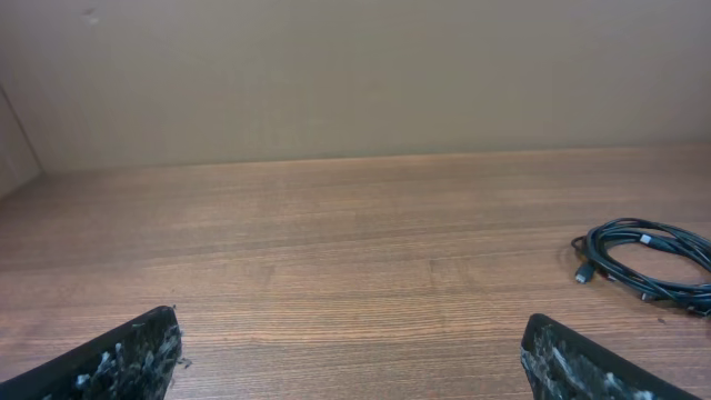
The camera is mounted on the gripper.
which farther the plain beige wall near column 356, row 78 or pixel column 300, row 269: plain beige wall near column 356, row 78
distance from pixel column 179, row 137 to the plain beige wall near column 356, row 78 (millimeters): 320
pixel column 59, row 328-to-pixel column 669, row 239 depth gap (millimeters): 56
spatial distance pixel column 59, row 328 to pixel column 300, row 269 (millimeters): 221
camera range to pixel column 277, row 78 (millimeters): 574
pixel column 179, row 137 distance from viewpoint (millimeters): 619
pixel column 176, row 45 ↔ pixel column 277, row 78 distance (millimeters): 158
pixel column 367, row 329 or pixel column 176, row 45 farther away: pixel column 176, row 45
